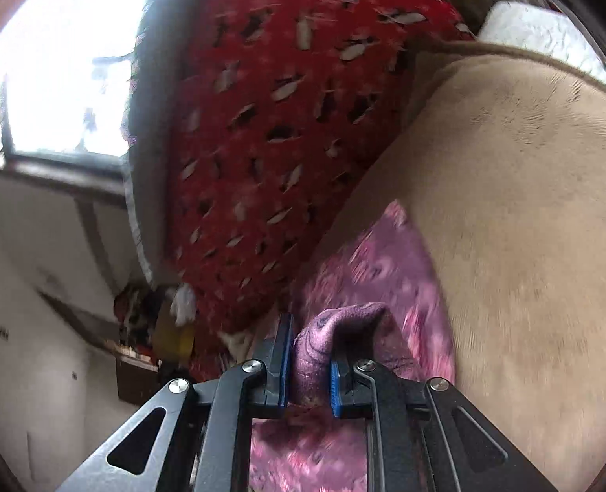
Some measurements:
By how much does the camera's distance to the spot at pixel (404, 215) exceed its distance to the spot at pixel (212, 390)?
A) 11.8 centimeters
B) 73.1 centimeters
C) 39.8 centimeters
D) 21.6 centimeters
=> A
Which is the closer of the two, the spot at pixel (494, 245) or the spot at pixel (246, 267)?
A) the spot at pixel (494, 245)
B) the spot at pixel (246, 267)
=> A
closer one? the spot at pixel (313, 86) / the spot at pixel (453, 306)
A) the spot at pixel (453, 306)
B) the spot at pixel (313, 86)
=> A
